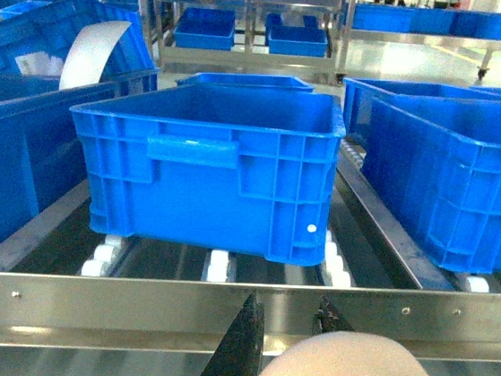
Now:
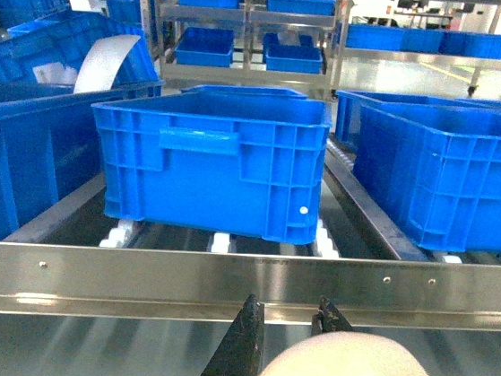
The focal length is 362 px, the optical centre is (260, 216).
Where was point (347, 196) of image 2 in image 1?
[357, 202]
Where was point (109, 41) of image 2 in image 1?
[97, 29]
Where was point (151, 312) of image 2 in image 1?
[140, 344]
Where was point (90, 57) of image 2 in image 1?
[76, 47]
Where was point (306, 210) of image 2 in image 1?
[314, 228]
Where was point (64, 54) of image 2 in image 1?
[49, 42]
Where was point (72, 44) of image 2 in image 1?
[57, 31]
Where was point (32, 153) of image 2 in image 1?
[4, 163]
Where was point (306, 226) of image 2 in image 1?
[314, 246]
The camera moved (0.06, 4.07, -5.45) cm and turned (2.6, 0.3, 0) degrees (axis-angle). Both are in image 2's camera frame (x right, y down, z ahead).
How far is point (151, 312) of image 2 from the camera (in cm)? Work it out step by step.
Same point in image 1: (140, 344)
Lens distortion: small
Corrected for the turn = (140, 344) rotated by (-2.6, -0.3, 0) degrees = (136, 363)
Parallax in y = 363 - 312 = 51 px
Pixels from centre = 363 - 216 = 147 px
Depth = (focal length × move down - pixels from centre × move ahead) / parallax = (362 × 4.07 - 147 × (-5.45)) / 51 = (1473.34 - (-801.15)) / 51 = 2274.49 / 51 = 44.6 cm
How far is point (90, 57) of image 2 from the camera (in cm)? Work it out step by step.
Same point in image 1: (76, 47)
Lens distortion: small
Corrected for the turn = (76, 47) rotated by (-2.6, -0.3, 0) degrees = (77, 66)
Parallax in x = 77 - 90 = -13 px
Pixels from centre = 77 - 260 = -183 px
Depth = (focal length × move right - pixels from centre × move ahead) / parallax = (362 × 0.06 - (-183) × (-5.45)) / (-13) = (21.72 - 997.35) / (-13) = -975.63 / (-13) = 75.0 cm
